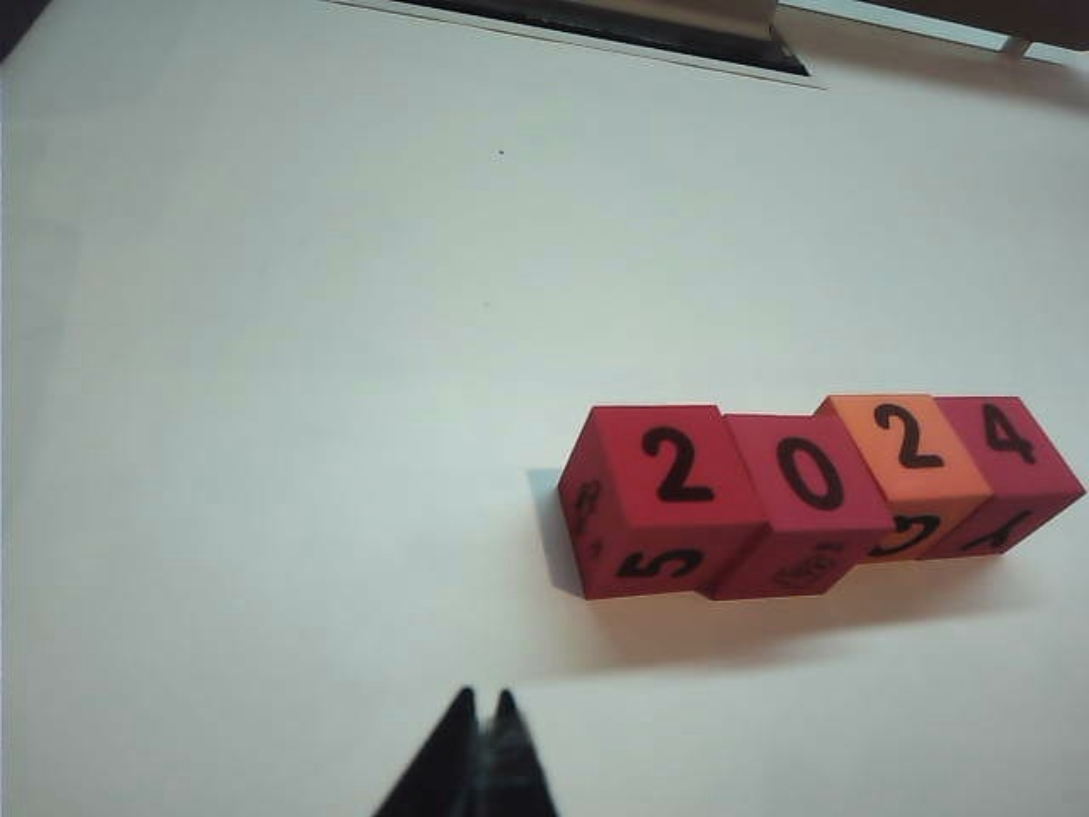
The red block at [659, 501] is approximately 7.3 cm in width.
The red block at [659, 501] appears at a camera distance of 24.9 cm.
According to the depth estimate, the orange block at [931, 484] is 28.6 cm from the camera.
